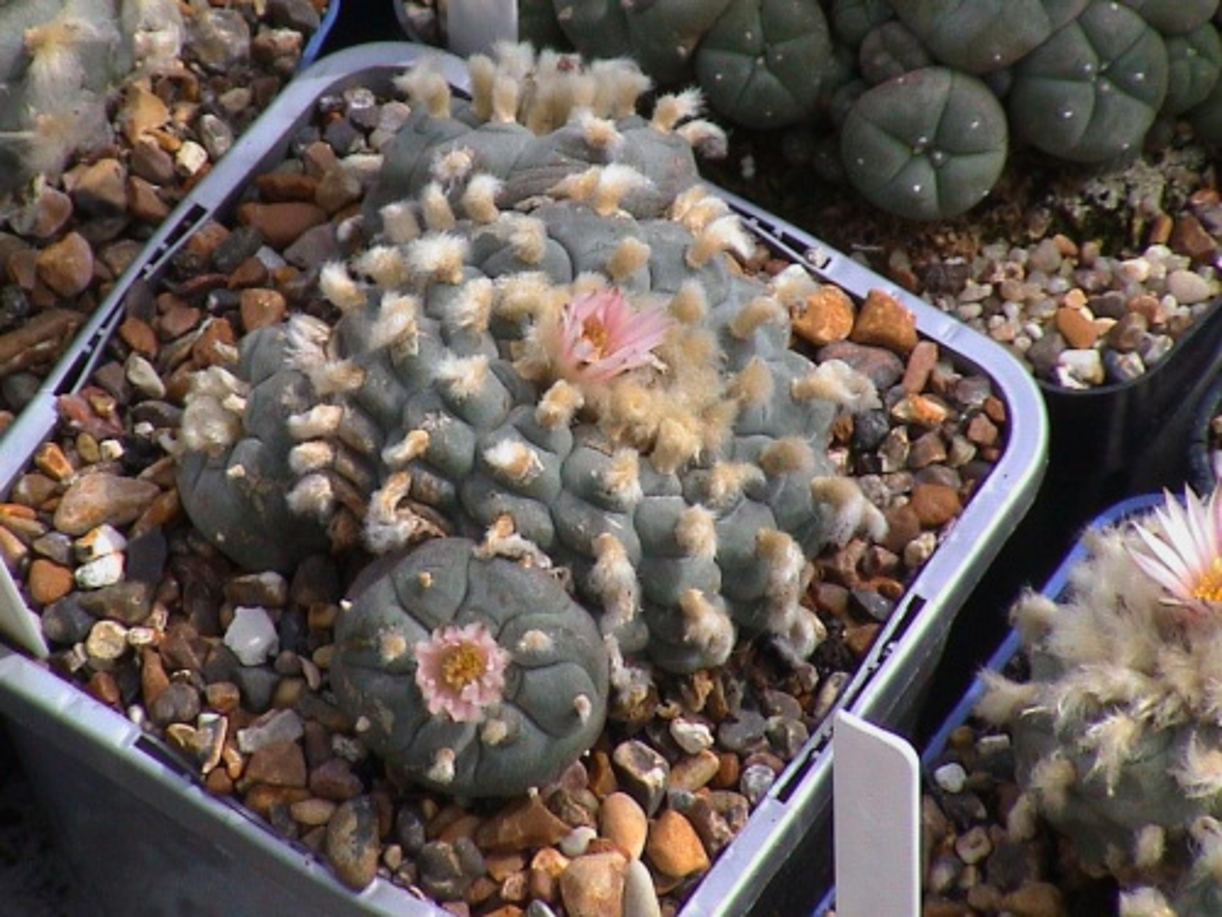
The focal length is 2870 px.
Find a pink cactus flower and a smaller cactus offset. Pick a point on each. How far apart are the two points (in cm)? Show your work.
Pink cactus flower: at (607, 336), depth ≈ 51.0 cm
Smaller cactus offset: at (470, 668), depth ≈ 48.6 cm
Offset in the image plane ≈ 6.2 cm
Depth offset = 51.0 - 48.6 = 2.4 cm
Total distance = sqrt(offset in the image plane^2 + depth offset^2) = sqrt(6.2^2 + 2.4^2) = 6.6 cm
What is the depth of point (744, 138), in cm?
67.1
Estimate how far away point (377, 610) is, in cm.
49.7
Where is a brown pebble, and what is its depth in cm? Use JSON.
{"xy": [101, 502], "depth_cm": 55.1}
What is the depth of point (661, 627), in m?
0.518
